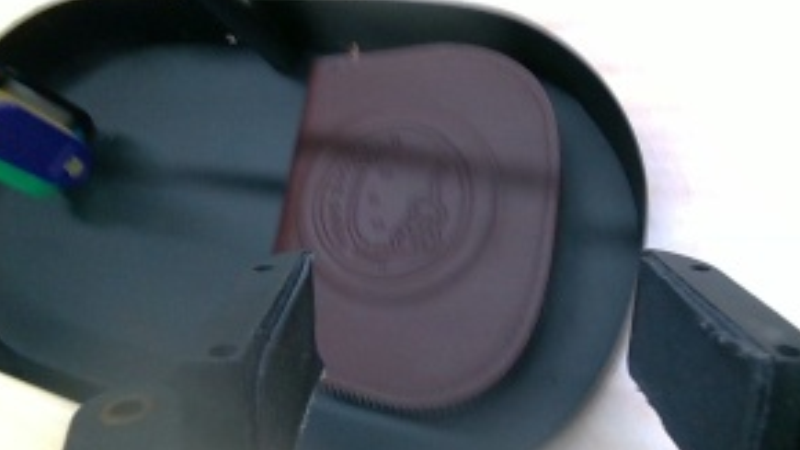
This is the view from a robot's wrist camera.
Question: Give me the depth of the pouch. In cm, please.
Answer: 17.8 cm

Question: How much is the width of the pouch? In cm, please.
Answer: 8.4 cm

